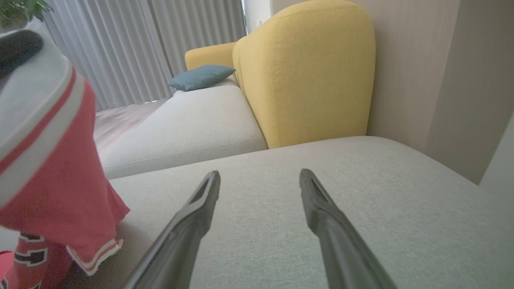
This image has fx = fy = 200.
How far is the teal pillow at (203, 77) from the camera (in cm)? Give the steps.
True size ≈ 54.2 cm
Edge pixels: (172, 87), (232, 68)
Size in the image = sqrt((232 - 172)^2 + (87 - 68)^2) = 63 px
Depth = focal length * true size / size in the image = 200 * 54.2 / 63 = 172.1 cm
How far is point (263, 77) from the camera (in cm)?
56.1
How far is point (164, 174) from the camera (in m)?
0.43
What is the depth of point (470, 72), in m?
0.37
